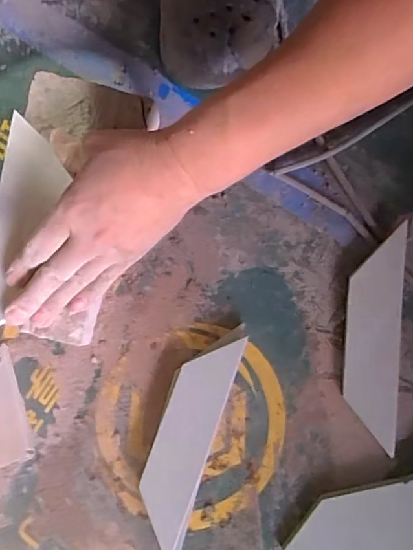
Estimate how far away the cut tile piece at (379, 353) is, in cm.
39.1
